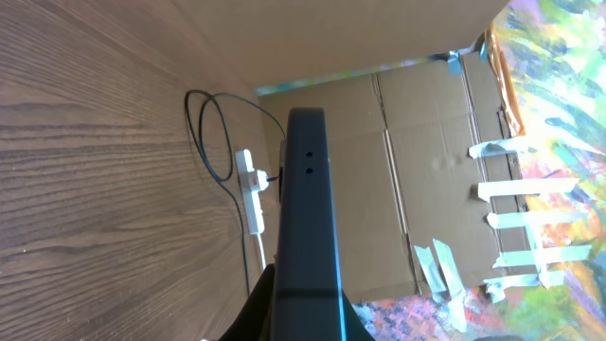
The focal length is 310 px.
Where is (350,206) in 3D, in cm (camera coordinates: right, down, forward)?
(17.2, 13.1, 112.6)

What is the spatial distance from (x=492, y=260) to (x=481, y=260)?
0.128 feet

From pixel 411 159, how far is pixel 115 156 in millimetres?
983

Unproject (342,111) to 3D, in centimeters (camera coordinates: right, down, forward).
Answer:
(14.2, -22.0, 113.6)

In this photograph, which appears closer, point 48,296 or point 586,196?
point 48,296

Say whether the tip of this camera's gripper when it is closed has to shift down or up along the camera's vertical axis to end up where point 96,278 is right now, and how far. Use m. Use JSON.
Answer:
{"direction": "down", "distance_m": 0.062}

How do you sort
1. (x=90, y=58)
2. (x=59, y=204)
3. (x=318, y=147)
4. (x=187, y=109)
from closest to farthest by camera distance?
(x=318, y=147)
(x=59, y=204)
(x=90, y=58)
(x=187, y=109)

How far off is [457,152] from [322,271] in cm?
116.5

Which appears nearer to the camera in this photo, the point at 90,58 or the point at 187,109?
the point at 90,58

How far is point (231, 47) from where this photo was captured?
30.08 inches

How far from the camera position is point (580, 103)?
42.00 inches

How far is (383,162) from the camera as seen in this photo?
1120mm

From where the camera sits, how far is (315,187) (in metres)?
0.086

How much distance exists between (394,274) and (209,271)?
808 millimetres

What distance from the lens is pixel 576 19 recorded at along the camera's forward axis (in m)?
1.068

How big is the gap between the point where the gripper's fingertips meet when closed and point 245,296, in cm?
58.8

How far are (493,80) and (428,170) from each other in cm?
39.4

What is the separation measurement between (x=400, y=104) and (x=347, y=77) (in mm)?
218

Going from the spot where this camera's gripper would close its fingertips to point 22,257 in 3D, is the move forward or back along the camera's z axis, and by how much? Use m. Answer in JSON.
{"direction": "forward", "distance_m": 0.117}

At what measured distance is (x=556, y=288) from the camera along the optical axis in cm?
106.0

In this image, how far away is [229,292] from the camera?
1.820 ft

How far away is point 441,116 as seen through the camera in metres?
1.099

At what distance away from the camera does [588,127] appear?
1065 mm

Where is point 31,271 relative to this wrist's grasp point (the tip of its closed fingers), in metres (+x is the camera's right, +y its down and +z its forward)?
(-0.192, 0.038, 0.121)

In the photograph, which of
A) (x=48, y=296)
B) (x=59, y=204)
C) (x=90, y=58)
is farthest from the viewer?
(x=90, y=58)

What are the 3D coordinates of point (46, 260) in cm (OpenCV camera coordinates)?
(-19.3, 6.7, 22.8)

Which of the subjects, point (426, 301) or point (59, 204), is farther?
point (426, 301)
